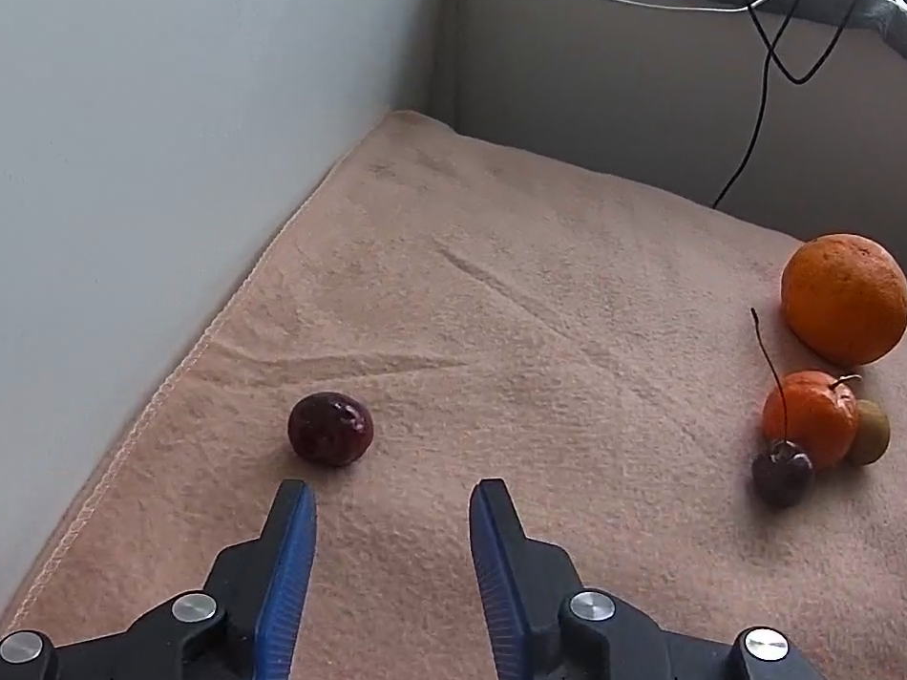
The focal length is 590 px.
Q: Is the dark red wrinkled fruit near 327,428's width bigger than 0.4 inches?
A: Yes
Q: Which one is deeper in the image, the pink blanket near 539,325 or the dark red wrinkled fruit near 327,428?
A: Looks like the pink blanket.
